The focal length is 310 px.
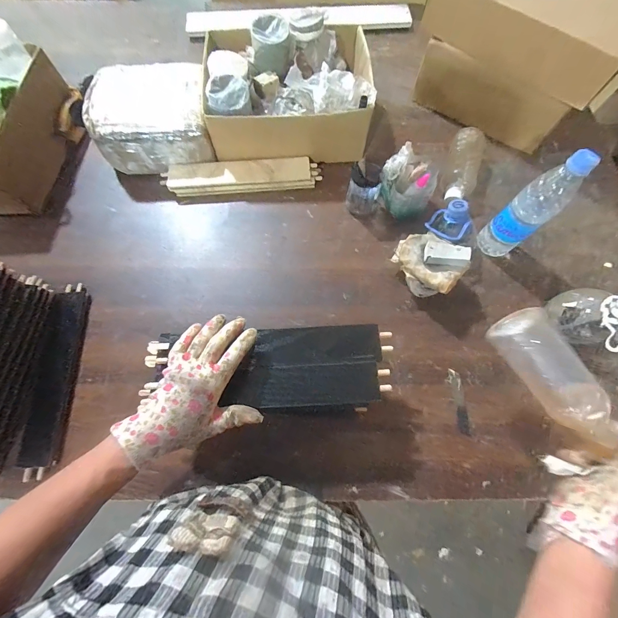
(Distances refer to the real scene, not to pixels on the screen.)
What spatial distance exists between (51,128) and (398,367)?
79.9cm

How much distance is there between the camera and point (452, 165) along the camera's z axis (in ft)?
1.981

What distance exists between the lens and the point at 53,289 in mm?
533

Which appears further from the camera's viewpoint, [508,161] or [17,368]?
[508,161]

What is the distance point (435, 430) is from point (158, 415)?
16.00 inches

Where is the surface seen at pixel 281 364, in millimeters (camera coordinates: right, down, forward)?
(-36, 73, 402)

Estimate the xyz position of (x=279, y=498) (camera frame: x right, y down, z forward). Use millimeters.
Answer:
(-34, 215, 346)

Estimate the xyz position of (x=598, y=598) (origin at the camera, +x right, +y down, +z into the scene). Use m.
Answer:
(0.268, 0.268, 0.283)

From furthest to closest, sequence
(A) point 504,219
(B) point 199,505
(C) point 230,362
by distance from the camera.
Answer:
(A) point 504,219 → (C) point 230,362 → (B) point 199,505

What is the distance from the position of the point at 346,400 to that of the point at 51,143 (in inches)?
29.20

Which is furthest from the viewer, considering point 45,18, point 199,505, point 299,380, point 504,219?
point 45,18

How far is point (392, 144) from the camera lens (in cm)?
67.7

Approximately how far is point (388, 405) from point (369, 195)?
0.374 metres

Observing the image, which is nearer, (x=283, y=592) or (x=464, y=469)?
(x=283, y=592)

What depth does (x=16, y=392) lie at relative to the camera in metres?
0.478

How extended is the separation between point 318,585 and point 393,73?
97.7cm

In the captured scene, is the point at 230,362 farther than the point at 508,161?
No

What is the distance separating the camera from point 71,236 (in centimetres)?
59.1

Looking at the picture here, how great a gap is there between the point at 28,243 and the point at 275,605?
78.9 centimetres

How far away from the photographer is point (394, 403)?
50.1 centimetres

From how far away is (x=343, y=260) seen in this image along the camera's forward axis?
1.938 ft

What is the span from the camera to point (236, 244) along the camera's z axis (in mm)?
598

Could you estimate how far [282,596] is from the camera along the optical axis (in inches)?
7.99
